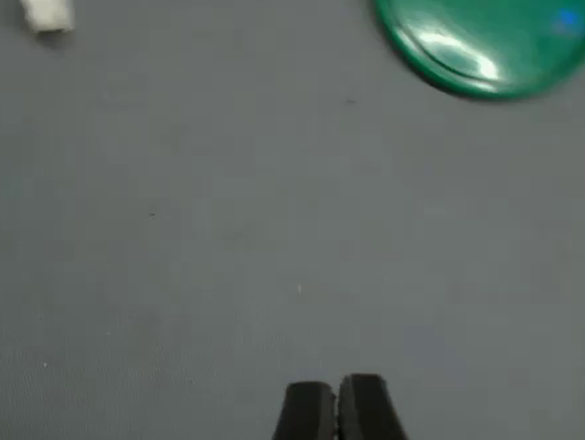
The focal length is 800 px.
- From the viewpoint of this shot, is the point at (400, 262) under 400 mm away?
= yep
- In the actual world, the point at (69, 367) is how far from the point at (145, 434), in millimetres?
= 32
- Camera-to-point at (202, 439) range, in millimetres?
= 253
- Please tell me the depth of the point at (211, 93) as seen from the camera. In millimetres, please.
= 278
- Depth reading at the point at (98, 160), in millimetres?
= 267
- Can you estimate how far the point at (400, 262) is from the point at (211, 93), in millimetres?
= 87
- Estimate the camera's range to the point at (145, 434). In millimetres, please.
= 251
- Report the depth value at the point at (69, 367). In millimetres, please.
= 252
